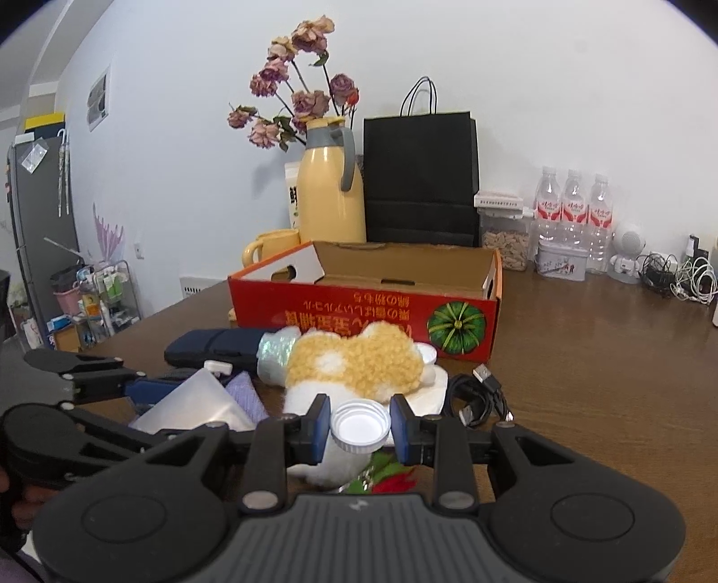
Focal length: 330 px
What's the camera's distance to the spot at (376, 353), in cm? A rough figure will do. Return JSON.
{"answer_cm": 23}
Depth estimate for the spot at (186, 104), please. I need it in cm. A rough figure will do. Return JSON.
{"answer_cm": 97}
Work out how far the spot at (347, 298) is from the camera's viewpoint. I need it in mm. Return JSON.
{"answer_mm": 352}
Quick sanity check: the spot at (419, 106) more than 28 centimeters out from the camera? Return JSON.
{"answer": true}
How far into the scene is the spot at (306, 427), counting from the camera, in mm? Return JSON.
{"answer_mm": 101}
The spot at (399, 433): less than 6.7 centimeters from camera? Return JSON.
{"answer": false}
